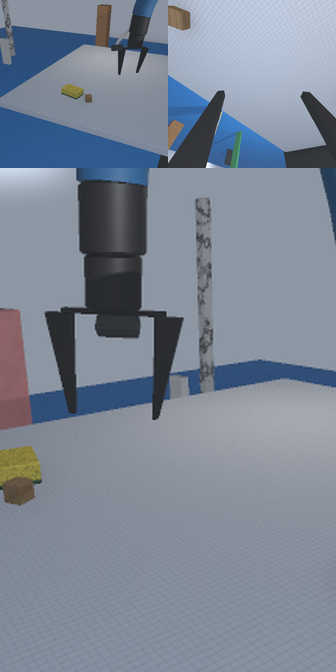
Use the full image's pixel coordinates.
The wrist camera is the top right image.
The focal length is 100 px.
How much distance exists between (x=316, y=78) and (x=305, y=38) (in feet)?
0.391

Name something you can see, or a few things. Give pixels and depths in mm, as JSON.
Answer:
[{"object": "block", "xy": [177, 17], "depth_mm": 172}]

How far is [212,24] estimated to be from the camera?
202mm

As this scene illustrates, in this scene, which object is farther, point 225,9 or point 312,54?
point 312,54

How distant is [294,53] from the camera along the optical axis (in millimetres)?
232

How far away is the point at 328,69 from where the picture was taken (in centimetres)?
25.3

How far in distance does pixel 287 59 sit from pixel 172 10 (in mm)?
249

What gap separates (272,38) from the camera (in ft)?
0.701

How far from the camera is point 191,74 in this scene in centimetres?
28.5

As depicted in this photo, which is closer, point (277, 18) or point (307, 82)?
point (277, 18)

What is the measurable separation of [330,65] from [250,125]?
37.2 centimetres

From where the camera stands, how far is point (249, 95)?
326 millimetres

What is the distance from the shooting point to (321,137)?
1.556ft

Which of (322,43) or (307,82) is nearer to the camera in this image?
(322,43)

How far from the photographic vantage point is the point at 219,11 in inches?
7.42

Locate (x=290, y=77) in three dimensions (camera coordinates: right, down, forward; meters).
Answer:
(0.110, -0.018, 0.273)

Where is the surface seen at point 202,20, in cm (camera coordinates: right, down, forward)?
(-10.3, -13.3, 19.9)

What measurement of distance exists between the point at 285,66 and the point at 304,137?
0.430 meters
